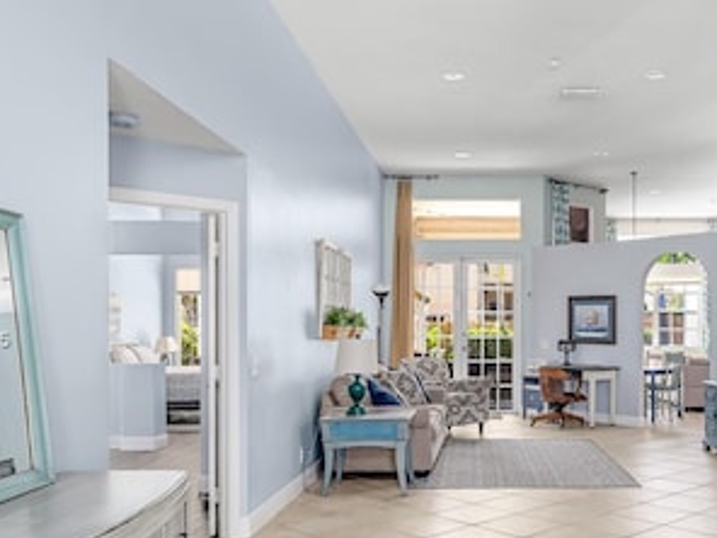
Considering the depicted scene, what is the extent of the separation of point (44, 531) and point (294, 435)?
4240 millimetres

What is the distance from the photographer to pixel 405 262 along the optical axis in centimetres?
1068

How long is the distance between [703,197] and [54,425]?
11.4 m

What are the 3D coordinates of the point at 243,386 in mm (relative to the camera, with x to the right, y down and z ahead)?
(-695, 743, 4935)

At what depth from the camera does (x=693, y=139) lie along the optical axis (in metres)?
8.42

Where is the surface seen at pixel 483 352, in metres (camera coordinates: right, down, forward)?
(1.84, 1.23, 11.14)

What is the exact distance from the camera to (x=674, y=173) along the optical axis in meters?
10.2

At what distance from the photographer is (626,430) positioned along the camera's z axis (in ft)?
30.9

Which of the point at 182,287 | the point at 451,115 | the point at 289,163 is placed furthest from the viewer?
the point at 182,287

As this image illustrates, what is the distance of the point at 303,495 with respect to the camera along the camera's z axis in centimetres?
604

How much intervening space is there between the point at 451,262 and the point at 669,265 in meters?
4.88

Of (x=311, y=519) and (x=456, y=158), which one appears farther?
(x=456, y=158)

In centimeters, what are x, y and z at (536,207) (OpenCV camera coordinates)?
(255, -87, 1089)

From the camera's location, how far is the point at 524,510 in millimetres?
5379

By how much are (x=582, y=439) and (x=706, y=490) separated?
2.87m

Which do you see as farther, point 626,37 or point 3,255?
point 626,37

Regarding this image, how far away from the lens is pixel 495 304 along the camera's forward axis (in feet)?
36.6

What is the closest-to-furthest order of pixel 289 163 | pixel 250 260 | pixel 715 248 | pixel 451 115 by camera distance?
1. pixel 250 260
2. pixel 289 163
3. pixel 451 115
4. pixel 715 248

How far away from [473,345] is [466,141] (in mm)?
3407

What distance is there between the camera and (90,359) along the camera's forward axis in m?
2.92

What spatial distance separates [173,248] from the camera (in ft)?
31.3

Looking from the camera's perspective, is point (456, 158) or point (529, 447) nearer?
point (529, 447)

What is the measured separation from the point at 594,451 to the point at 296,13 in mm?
5147
